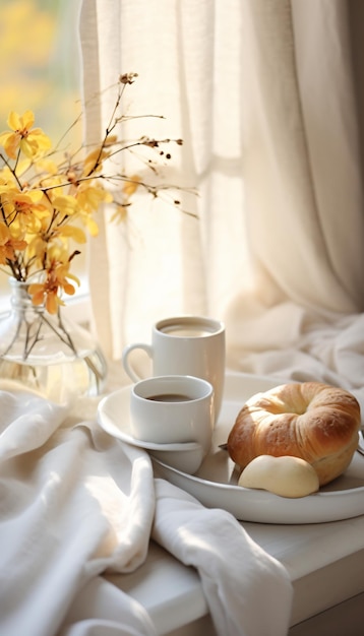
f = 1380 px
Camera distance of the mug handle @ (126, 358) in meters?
1.55 m
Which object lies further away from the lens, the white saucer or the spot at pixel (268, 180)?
the spot at pixel (268, 180)
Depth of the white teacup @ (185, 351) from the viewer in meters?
1.50 m
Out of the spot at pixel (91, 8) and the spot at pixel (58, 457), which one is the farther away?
the spot at pixel (91, 8)
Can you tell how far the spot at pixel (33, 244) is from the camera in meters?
1.53 m
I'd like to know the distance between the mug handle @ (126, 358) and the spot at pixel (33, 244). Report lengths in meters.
0.17 m
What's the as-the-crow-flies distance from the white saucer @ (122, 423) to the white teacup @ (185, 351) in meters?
0.10 m
